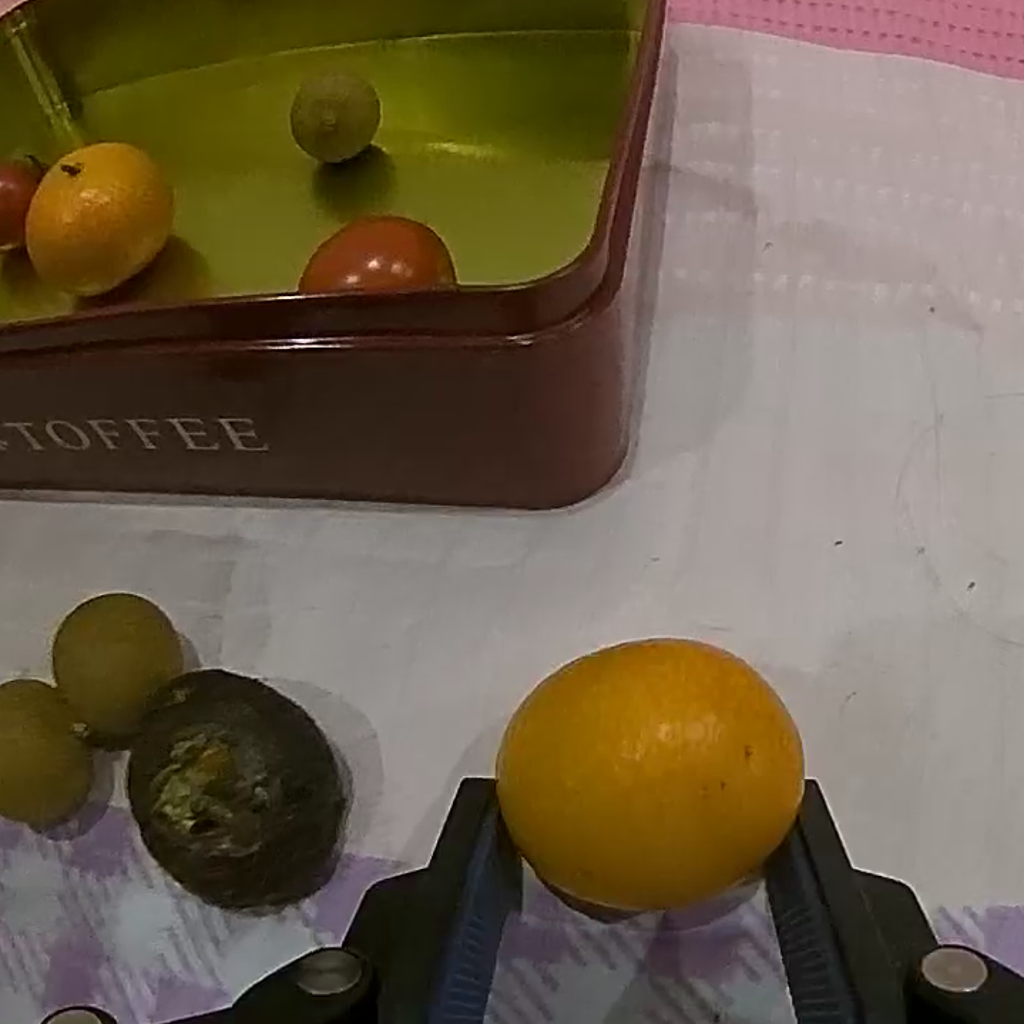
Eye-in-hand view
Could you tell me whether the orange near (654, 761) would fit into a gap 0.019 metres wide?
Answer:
No
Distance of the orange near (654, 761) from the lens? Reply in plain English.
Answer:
The camera sees the orange near (654, 761) at a depth of 0.097 metres.
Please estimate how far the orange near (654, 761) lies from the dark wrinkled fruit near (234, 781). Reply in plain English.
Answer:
Between the orange near (654, 761) and the dark wrinkled fruit near (234, 781), the distance is 0.061 metres.
